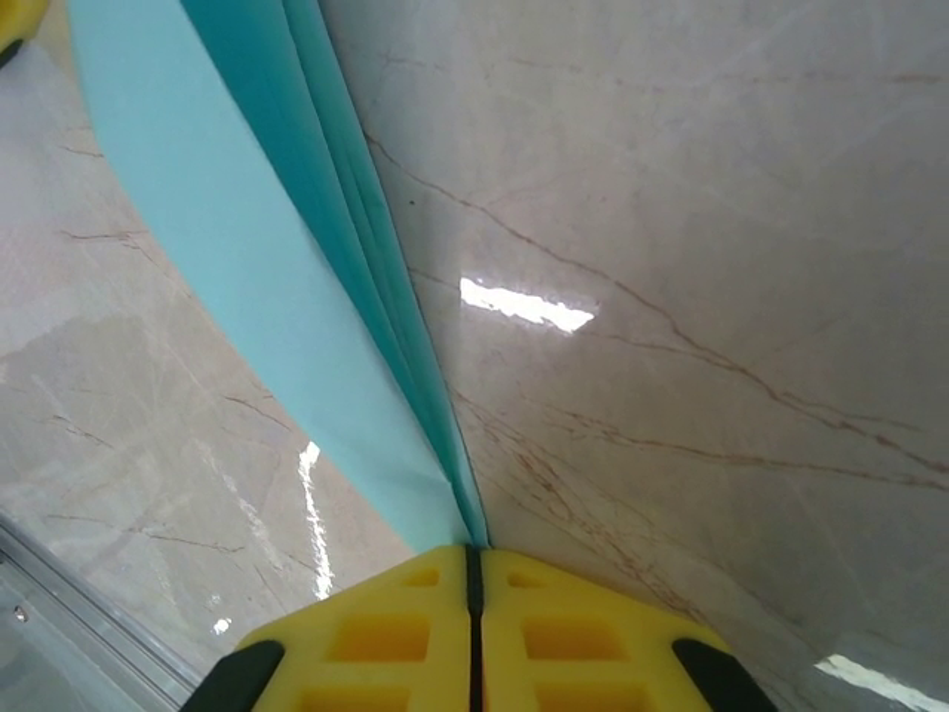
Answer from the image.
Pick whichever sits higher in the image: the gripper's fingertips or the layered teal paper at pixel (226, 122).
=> The layered teal paper at pixel (226, 122)
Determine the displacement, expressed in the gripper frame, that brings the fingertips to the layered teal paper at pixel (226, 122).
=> Left by 3.3cm, up by 6.7cm, forward by 1.4cm
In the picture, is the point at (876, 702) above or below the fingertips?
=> Below
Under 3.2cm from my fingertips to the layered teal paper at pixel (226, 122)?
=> No
